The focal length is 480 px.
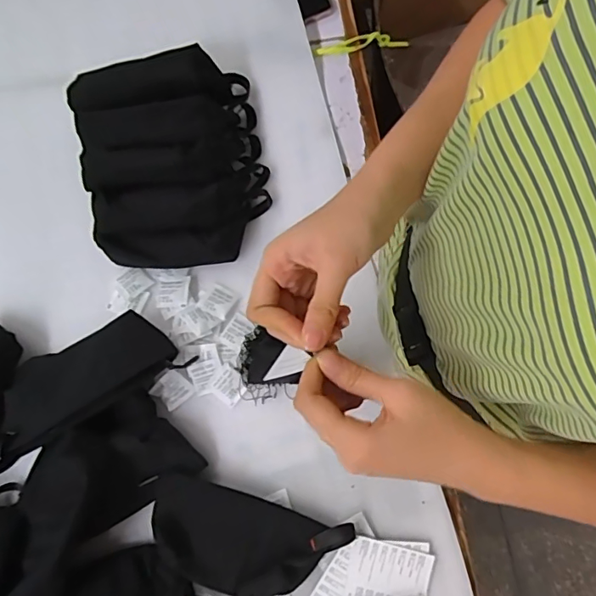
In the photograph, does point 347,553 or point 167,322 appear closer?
point 347,553

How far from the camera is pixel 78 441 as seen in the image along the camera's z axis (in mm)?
541

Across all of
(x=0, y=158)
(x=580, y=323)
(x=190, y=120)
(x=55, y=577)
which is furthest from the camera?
(x=0, y=158)

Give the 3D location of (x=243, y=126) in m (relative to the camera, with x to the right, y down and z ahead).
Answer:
(-0.069, -0.227, 0.645)

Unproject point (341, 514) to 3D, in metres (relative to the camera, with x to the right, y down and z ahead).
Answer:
(0.053, 0.251, 0.550)

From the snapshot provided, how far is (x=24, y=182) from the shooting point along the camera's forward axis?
682 mm

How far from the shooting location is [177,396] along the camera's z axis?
1.969ft

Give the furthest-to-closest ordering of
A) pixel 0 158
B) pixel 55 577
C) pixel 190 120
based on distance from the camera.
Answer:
pixel 0 158
pixel 190 120
pixel 55 577

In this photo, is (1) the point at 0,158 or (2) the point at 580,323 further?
(1) the point at 0,158

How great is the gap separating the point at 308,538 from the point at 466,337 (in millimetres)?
344

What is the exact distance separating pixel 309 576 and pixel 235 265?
14.88 inches

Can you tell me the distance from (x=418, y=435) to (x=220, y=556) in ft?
1.181

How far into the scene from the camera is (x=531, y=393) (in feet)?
0.795

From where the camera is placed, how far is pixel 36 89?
0.701 m

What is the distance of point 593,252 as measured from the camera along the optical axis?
0.626ft

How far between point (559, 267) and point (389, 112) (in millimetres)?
778

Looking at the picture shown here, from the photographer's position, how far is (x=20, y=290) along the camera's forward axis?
65.6cm

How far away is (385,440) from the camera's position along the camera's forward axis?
0.882ft

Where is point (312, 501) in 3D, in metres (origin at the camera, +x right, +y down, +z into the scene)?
(0.019, 0.237, 0.559)

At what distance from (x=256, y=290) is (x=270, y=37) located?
0.506 metres

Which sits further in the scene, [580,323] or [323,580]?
[323,580]

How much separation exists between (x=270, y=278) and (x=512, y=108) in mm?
171

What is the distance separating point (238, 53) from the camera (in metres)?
0.657
